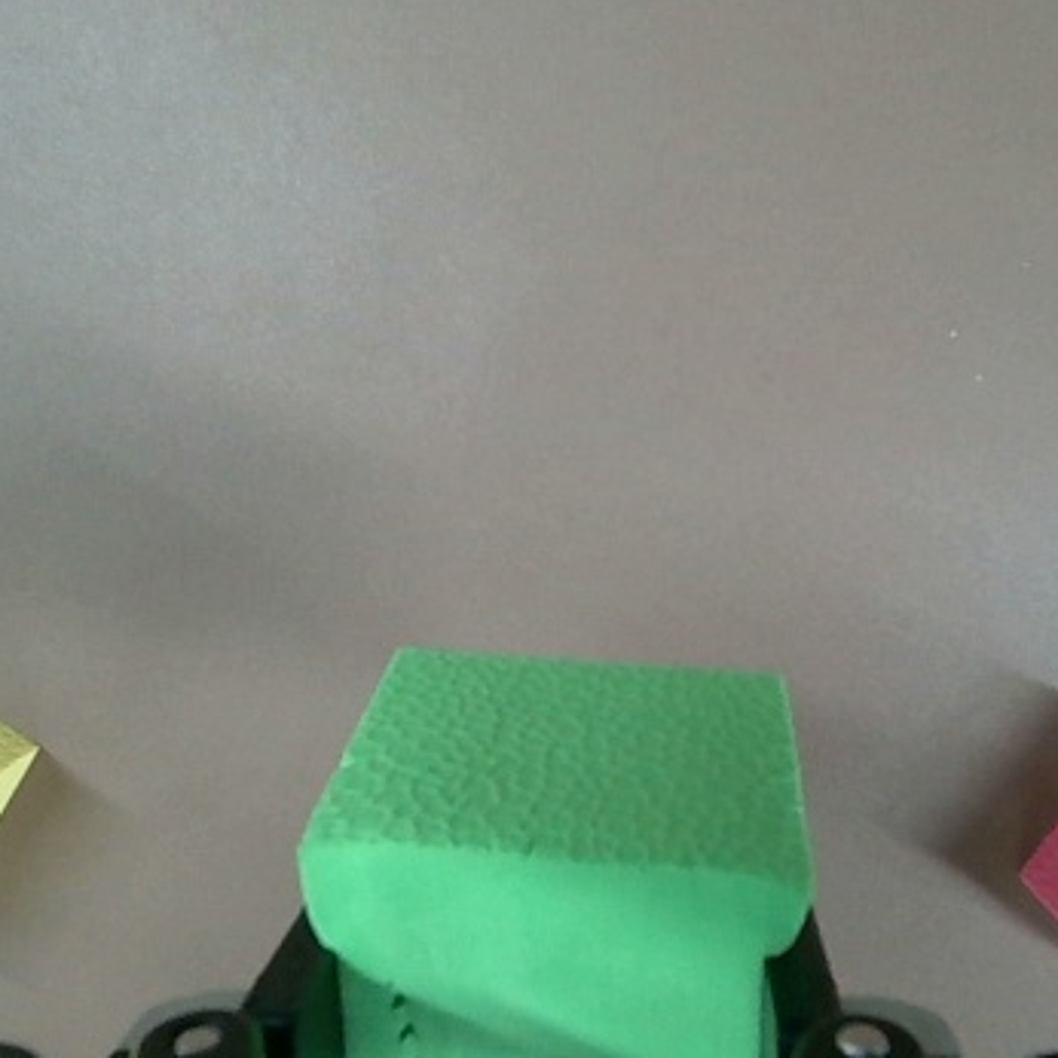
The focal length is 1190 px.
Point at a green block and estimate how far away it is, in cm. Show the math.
Location: (558, 869)
Edges: (337, 952), (778, 952)
Size in pixels = 778 - 337 = 441 px
True size: about 5.1 cm
Distance from the camera = focal length * true size / size in pixels = 1190 * 5.1 / 441 = 13.8 cm
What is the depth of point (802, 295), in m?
0.336
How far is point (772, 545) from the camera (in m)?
0.343
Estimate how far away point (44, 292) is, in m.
0.326
